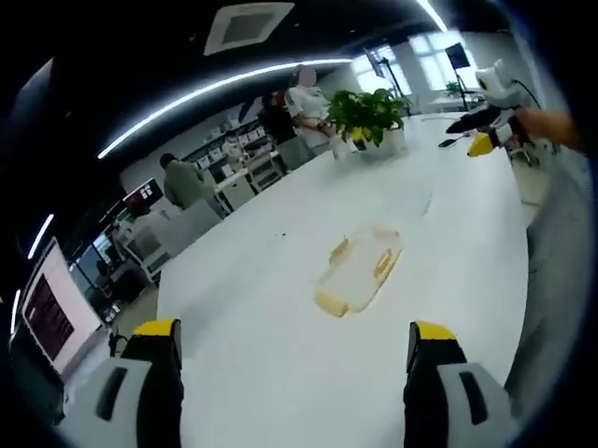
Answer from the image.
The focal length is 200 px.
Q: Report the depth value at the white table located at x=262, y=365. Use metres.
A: about 0.252 m
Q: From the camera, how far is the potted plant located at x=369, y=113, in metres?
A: about 0.616 m
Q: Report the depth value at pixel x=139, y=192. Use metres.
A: about 2.343 m
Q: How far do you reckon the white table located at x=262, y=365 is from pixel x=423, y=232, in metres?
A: about 0.370 m
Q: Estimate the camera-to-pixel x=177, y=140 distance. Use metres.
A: about 4.347 m
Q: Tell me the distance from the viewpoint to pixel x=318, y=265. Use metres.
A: about 0.397 m
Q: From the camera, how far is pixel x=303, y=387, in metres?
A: about 0.199 m
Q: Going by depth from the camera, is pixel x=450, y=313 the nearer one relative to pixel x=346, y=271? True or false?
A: true
